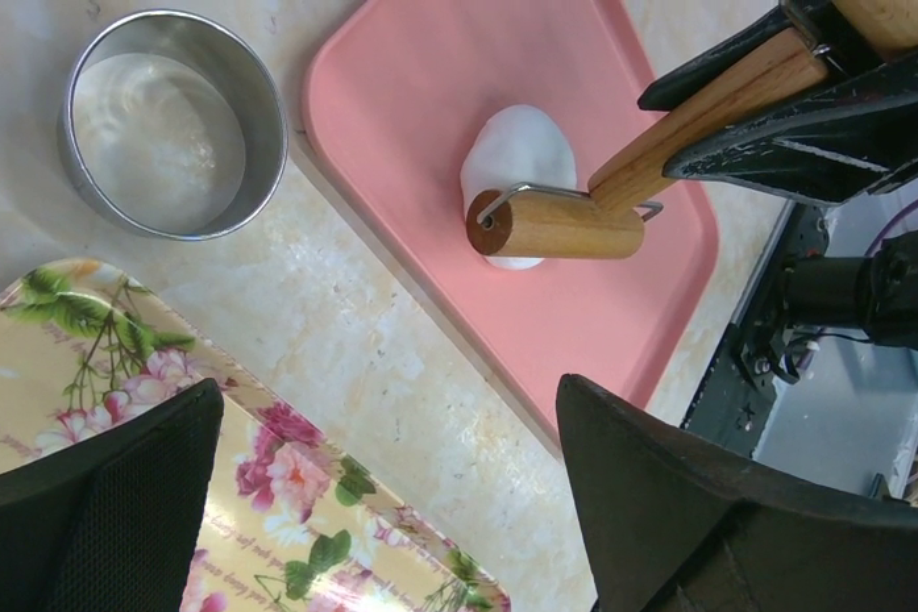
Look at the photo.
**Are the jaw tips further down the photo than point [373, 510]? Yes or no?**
No.

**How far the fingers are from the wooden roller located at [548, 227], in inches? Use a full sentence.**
The straight-line distance between the gripper tips and the wooden roller located at [548, 227] is 5.4 in.

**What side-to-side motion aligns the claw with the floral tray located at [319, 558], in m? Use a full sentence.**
Seen from the wrist camera, the floral tray located at [319, 558] is offset from the fingertips by 0.033 m left.

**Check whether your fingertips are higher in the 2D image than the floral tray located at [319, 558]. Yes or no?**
Yes.

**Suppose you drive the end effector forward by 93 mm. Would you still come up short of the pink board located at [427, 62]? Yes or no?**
Yes.

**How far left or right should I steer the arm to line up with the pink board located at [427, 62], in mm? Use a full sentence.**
To be in line with the pink board located at [427, 62], the fingertips should slide 16 mm right.

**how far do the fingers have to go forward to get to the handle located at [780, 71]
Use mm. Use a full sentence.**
Ignoring sideways offset, the handle located at [780, 71] is ahead of the fingertips along the approach axis by 106 mm.

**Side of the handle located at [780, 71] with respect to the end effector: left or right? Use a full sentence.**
Horizontally, the handle located at [780, 71] is offset from the gripper to the right.

